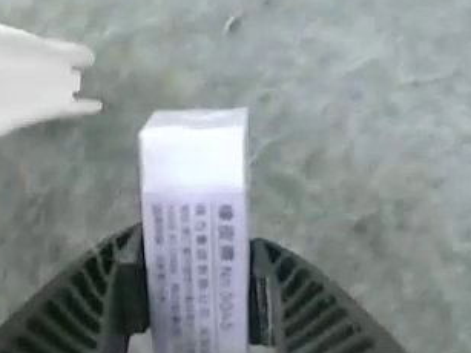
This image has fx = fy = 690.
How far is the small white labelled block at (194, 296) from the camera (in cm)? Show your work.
Physical size ~ 1.7 cm
Edges: (149, 297), (247, 295)
Apparent size = sqrt((247 - 149)**2 + (297 - 295)**2) = 98 px
Depth = focal length * physical size / apparent size = 690 * 1.7 / 98 = 12.0 cm
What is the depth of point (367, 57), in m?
0.27
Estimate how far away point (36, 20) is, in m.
0.28
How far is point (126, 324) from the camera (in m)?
0.12
